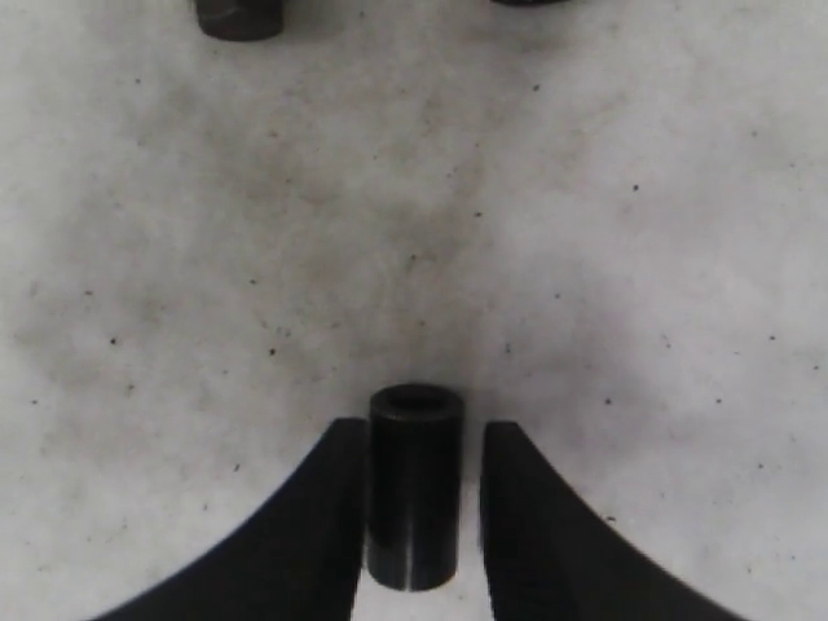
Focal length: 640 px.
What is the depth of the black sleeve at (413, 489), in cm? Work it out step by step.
Actual size ~ 3.7 cm
Endpoints: (410, 590), (417, 384)
Apparent size = sqrt((417 - 410)**2 + (590 - 384)**2) = 206 px
Distance from the camera = focal length * actual size / apparent size = 640 * 3.7 / 206 = 11.5 cm
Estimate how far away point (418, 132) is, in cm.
11.9
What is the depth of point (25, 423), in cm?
13.2
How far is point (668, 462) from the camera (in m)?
0.13
